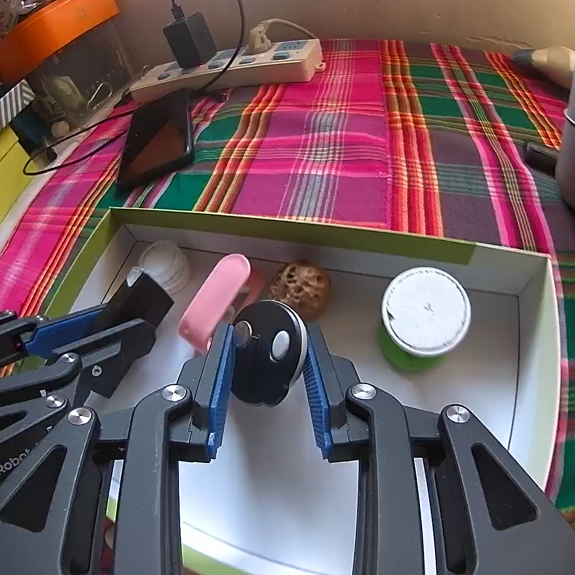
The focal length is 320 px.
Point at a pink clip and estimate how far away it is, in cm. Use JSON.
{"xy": [230, 273], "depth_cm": 14.1}
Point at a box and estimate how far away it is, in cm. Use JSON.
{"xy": [267, 506], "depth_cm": 9.9}
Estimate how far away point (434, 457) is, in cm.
6.0
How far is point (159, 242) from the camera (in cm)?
17.7
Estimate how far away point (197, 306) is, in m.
0.139
